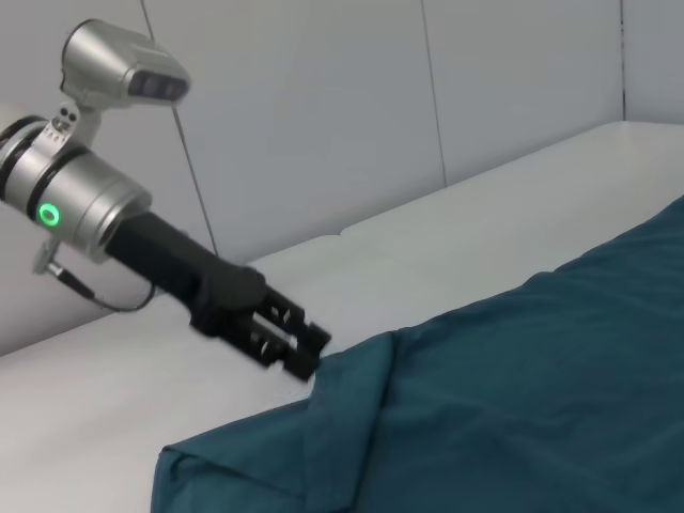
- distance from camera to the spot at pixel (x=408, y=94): 93 cm
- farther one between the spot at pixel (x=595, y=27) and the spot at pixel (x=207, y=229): the spot at pixel (x=595, y=27)
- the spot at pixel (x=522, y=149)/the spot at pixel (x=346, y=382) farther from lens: the spot at pixel (x=522, y=149)
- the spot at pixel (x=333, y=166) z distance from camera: 90 cm
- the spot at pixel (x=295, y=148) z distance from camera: 86 cm
